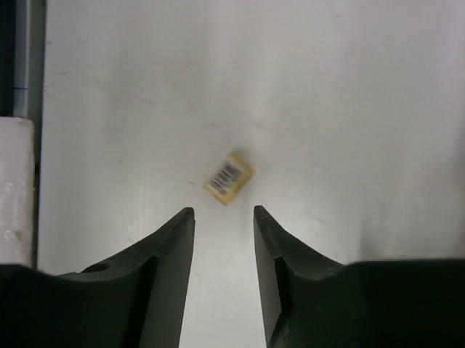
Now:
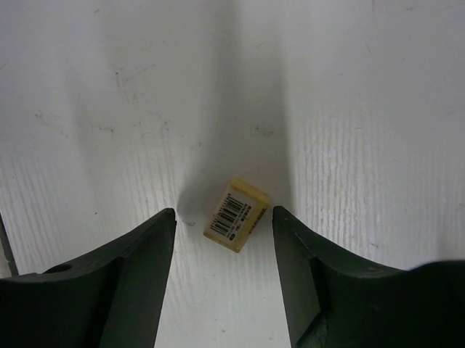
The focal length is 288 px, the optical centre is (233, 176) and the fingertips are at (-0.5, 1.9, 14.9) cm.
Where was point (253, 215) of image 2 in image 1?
[242, 179]
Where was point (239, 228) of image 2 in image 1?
[230, 186]
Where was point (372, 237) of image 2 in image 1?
[319, 214]
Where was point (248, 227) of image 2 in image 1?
[237, 187]
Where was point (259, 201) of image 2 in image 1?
[247, 170]
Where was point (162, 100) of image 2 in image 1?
[193, 89]
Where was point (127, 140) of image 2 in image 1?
[160, 112]
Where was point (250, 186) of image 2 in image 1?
[242, 162]
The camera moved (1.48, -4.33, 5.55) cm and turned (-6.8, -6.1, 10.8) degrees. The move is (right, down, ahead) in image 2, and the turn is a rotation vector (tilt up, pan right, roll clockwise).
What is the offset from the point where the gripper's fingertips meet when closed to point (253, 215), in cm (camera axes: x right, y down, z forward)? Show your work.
Match in image 1: (242, 179)
Lens distortion: small
Corrected for the turn = (242, 179) rotated by (6.8, 6.1, -10.8) degrees = (270, 140)
Disparity in y = 140 - 215 = -75 px
Pixels from centre = 140 - 176 = -36 px
Depth = (focal length * move down - pixels from centre * move ahead) / disparity = (288 * (-4.33) - (-36) * 5.55) / (-75) = (-1247.04 - (-199.8)) / (-75) = -1047.24 / (-75) = 14.0 cm
Right of the camera = (x - centre x) * depth / focal length = (253 - 233) * 14.0 / 288 = 1.0 cm
Down from the camera = (y - centre y) * depth / focal length = (215 - 176) * 14.0 / 288 = 1.9 cm
From the fingertips = (right, down, depth) - fingertips = (1.0, 1.9, 14.0) - (-0.5, 1.9, 14.9) = (1.5, 0.0, -0.9) cm
Is that point where the fingertips would close? yes
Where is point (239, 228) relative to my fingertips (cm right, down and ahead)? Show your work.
Match in image 1: (230, 186)
Lens distortion: small
Corrected for the turn = (230, 186) rotated by (6.8, 6.1, -10.8) degrees = (259, 149)
Disparity in y = 149 - 228 = -79 px
Pixels from centre = 149 - 176 = -27 px
Depth = (focal length * move down - pixels from centre * move ahead) / disparity = (288 * (-4.33) - (-27) * 5.55) / (-79) = (-1247.04 - (-149.85)) / (-79) = -1097.19 / (-79) = 13.9 cm
Right of the camera = (x - centre x) * depth / focal length = (239 - 233) * 13.9 / 288 = 0.3 cm
Down from the camera = (y - centre y) * depth / focal length = (228 - 176) * 13.9 / 288 = 2.5 cm
From the fingertips = (right, down, depth) - fingertips = (0.3, 2.5, 13.9) - (-0.5, 1.9, 14.9) = (0.8, 0.6, -1.0) cm
Is that point where the fingertips would close? yes
